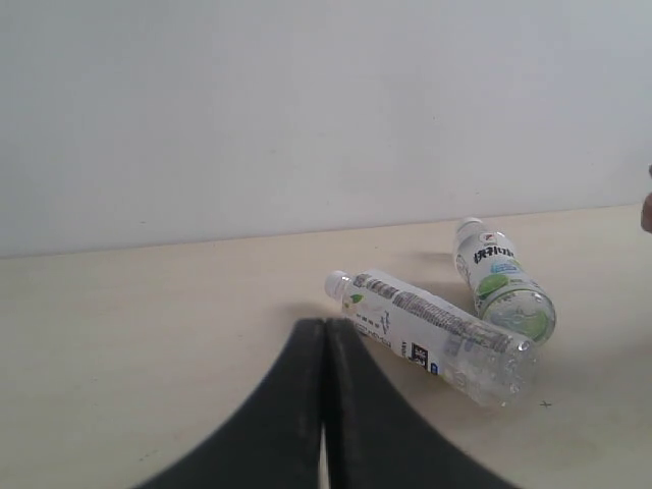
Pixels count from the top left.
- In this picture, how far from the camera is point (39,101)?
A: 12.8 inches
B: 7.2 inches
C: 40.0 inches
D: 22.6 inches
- D: 22.6 inches
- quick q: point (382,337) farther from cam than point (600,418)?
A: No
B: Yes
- B: Yes
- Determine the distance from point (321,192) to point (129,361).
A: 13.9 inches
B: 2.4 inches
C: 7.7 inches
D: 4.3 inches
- A: 13.9 inches
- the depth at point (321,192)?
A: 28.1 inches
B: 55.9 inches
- A: 28.1 inches
